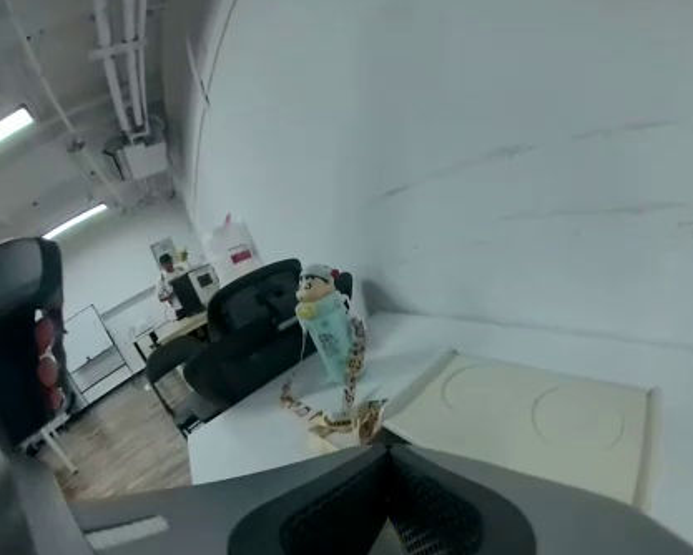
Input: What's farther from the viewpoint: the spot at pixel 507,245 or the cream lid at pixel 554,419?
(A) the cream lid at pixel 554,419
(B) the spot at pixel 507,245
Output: (B) the spot at pixel 507,245
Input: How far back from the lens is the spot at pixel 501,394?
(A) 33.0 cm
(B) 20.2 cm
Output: (B) 20.2 cm
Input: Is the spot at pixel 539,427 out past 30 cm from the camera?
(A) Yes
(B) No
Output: (B) No
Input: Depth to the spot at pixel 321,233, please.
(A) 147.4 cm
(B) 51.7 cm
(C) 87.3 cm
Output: (C) 87.3 cm
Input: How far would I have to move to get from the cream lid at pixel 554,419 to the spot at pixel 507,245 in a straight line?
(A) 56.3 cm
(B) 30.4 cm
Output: (B) 30.4 cm
